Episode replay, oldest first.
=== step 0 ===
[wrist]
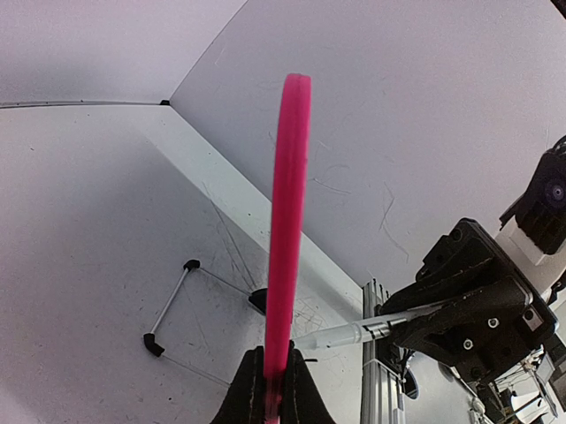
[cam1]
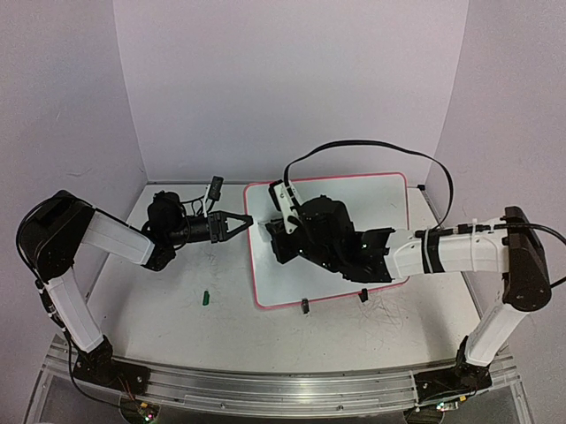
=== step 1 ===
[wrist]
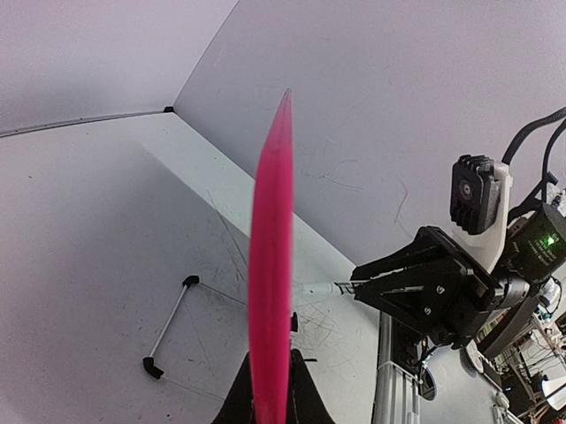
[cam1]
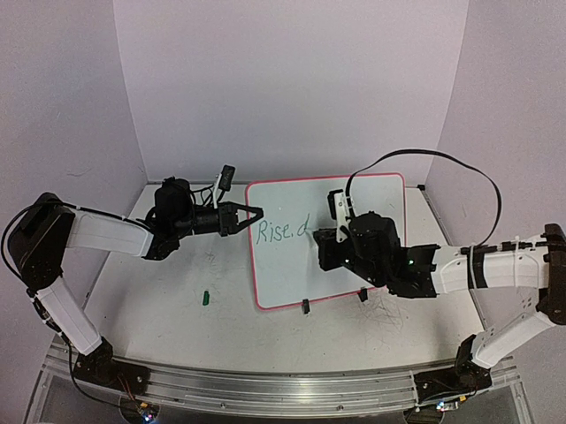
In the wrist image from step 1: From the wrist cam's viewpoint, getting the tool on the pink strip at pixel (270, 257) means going up.
